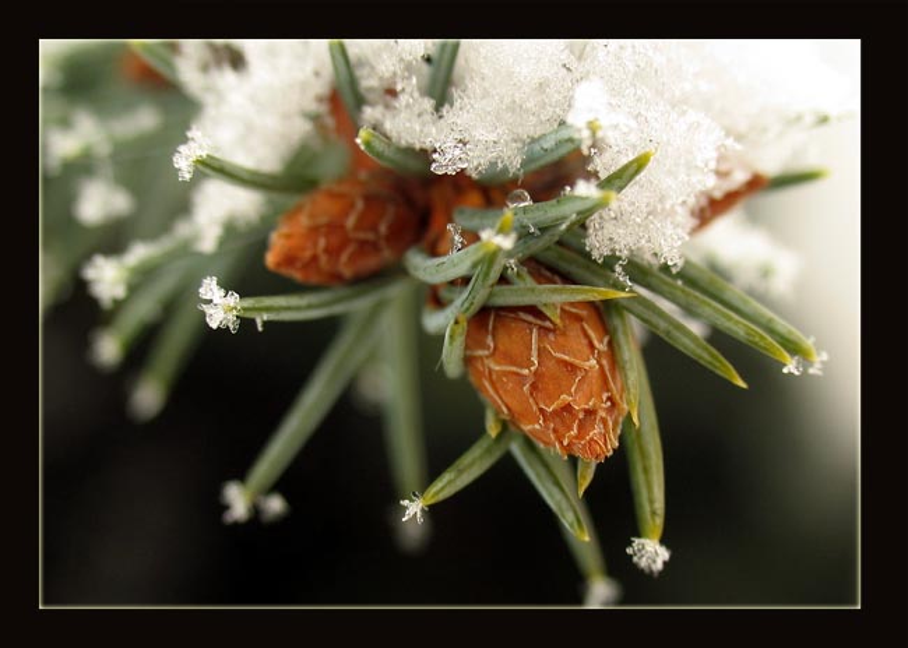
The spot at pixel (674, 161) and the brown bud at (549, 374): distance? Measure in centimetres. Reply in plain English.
Straight line: 2 centimeters.
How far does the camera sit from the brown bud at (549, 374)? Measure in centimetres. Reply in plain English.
The depth is 9 centimeters.
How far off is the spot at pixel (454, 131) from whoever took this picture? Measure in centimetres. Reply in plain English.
I'd say 10 centimeters.
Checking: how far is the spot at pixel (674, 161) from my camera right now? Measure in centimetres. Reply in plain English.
Looks like 9 centimeters.
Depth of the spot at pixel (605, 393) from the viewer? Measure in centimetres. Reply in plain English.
The spot at pixel (605, 393) sits about 9 centimeters away.
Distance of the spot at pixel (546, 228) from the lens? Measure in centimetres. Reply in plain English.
That's 9 centimeters.
